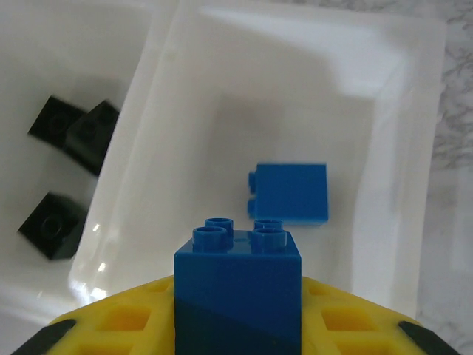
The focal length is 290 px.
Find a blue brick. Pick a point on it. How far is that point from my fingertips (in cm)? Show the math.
Where the fingertips would meet: at (238, 292), depth ≈ 9.3 cm
Blue brick: at (238, 266), depth ≈ 7.1 cm
Ahead = object depth - fingertip depth = 7.1 - 9.3 = -2.2 cm
Right of the fingertips ≈ 0.0 cm
Down from the fingertips ≈ -1.5 cm
Distance = √(ahead² + right² + down²) = √((-2.2)² + 0.0² + (-1.5)²) = 2.7 cm
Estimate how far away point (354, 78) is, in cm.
15.7
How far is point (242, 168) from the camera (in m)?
0.197
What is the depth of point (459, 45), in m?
0.199
